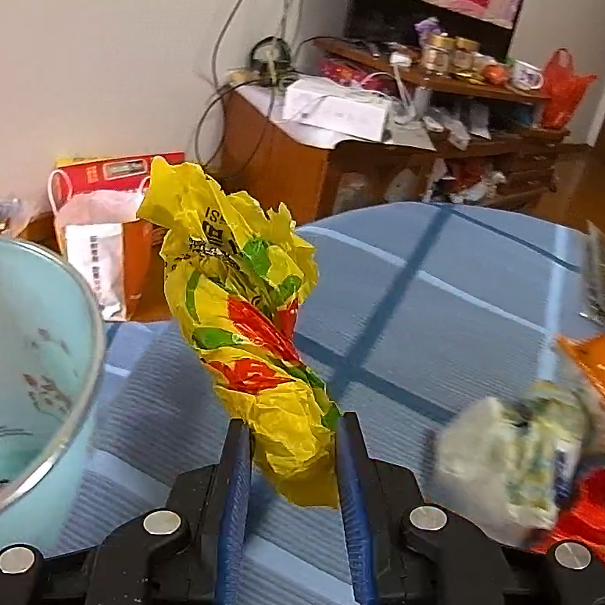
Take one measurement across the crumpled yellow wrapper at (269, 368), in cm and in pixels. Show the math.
Real size ≈ 10.0 cm
Edge pixels: (206, 173), (315, 506)
Size in pixels = √((315 - 206)² + (506 - 173)²) = 350 px
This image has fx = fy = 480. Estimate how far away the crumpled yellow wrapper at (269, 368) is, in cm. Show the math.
Distance from the camera = focal length × real size / size in pixels = 480 × 10.0 / 350 = 13.7 cm
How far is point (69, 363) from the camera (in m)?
0.324
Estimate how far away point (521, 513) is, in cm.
16.2
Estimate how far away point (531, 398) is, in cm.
20.7
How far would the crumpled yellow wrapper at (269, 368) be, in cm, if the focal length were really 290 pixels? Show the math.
Distance from the camera = focal length × real size / size in pixels = 290 × 10.0 / 350 = 8.3 cm
